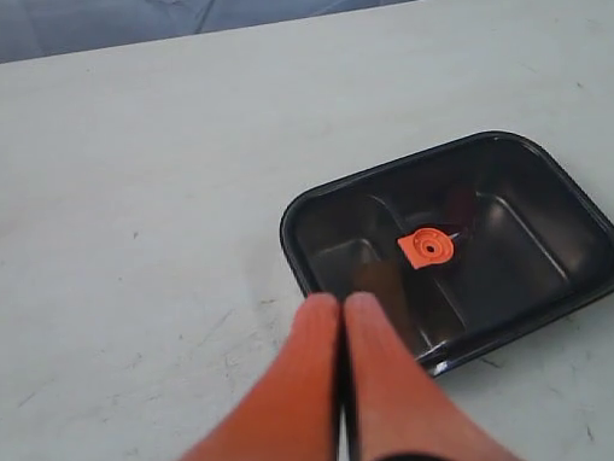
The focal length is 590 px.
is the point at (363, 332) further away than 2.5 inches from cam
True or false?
true
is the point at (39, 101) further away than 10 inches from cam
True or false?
true
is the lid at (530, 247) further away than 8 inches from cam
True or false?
true
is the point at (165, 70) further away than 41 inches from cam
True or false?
false
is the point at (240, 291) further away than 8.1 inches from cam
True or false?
true
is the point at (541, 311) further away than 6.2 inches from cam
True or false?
true
